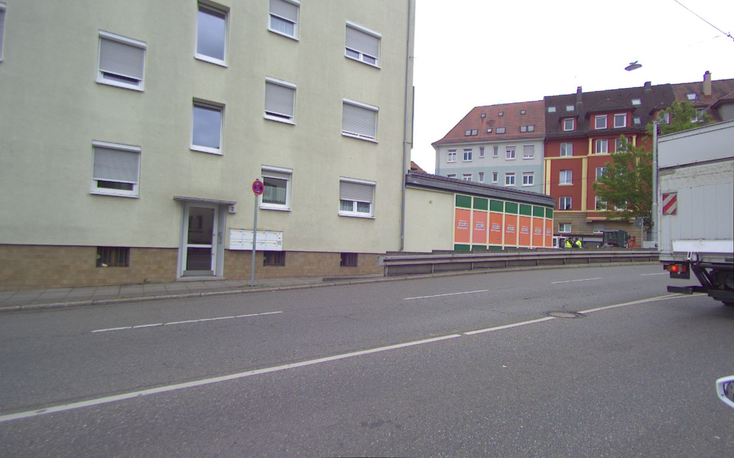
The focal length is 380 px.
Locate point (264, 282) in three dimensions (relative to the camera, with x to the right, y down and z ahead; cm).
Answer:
(-300, 139, 1077)

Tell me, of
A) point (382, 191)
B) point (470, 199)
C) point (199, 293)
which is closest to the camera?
point (199, 293)

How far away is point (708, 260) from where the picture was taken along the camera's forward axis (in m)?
7.02

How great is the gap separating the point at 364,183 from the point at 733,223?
35.2 feet

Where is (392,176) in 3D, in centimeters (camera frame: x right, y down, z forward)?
(91, -219, 1544)

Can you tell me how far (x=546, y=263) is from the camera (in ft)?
56.4

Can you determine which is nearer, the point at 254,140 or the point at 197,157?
the point at 197,157

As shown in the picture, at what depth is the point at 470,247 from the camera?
15.4 meters

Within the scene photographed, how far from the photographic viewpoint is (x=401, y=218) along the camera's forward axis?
1566 centimetres

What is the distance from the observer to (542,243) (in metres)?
21.1

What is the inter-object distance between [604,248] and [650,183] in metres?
14.8

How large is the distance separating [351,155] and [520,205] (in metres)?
10.4

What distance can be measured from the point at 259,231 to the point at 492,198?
1182 cm

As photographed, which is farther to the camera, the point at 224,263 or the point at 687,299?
the point at 224,263

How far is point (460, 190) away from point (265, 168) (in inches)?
361

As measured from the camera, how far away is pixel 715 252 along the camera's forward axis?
6777 mm

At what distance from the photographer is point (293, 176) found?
1311 cm

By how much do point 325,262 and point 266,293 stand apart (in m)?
4.54

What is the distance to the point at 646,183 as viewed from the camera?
7.73 meters

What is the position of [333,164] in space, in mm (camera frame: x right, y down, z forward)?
(-1356, -2396, 13966)

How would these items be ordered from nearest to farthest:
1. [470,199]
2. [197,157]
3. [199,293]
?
[199,293], [197,157], [470,199]

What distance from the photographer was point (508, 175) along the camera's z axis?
164 feet

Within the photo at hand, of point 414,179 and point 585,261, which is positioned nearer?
point 414,179
